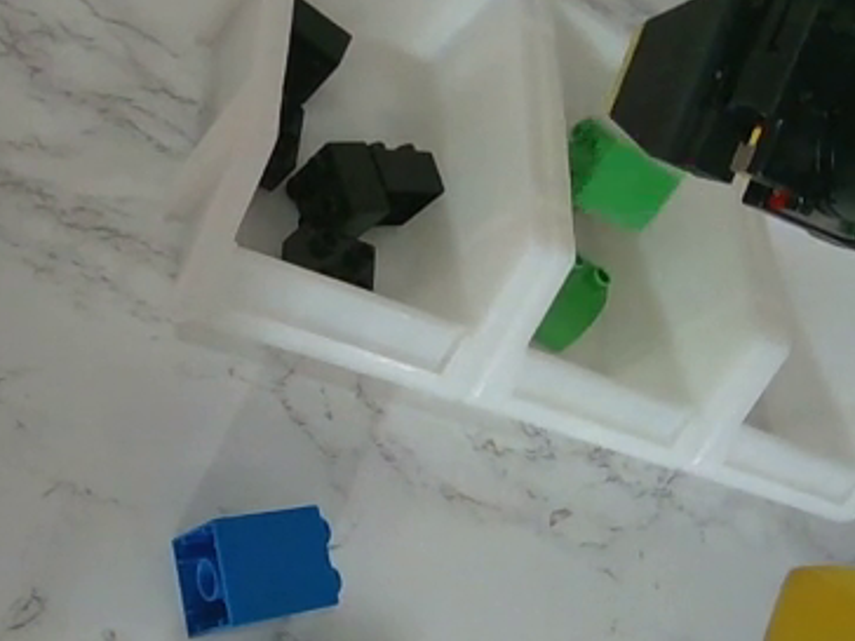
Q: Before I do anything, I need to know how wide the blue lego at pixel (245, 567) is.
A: 31 millimetres
